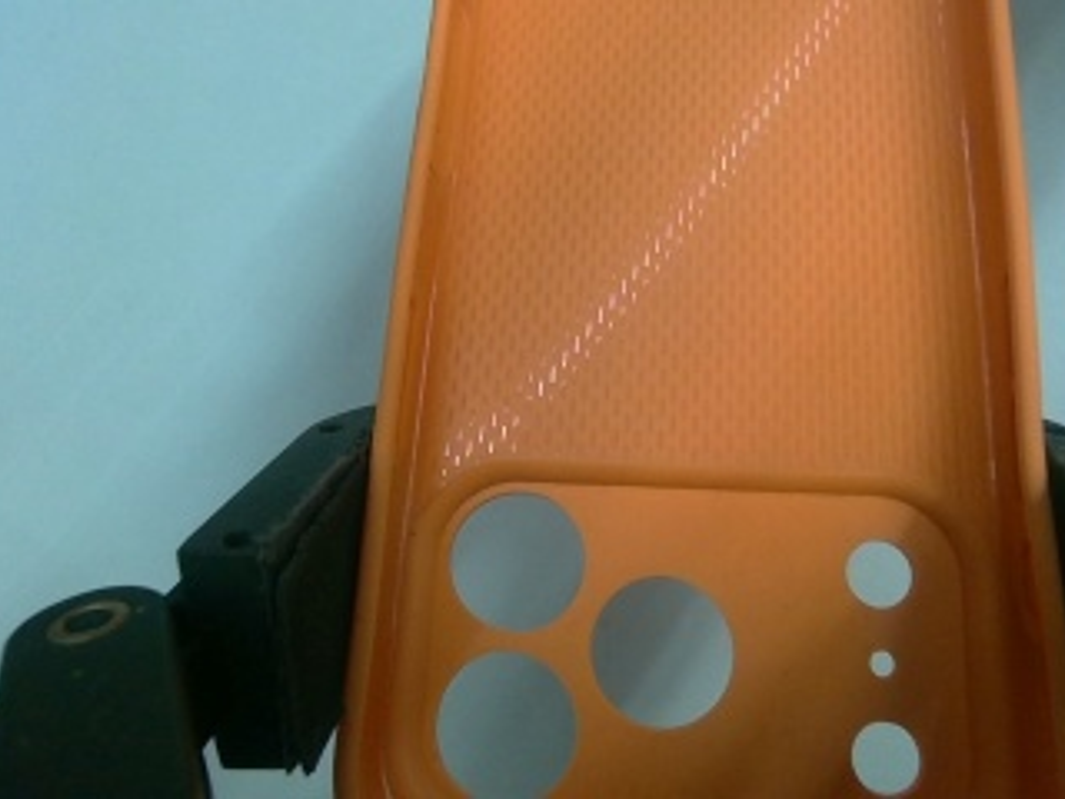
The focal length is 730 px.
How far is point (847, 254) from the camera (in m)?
0.087
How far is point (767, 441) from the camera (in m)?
0.082
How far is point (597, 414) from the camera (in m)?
0.083
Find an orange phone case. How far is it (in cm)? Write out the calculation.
Position in the image: (710, 347)
Edges: (381, 399), (1036, 399)
Apparent size = 1036 - 381 = 655 px
Actual size ≈ 7.2 cm
Depth = focal length × actual size / apparent size = 730 × 7.2 / 655 = 8.0 cm
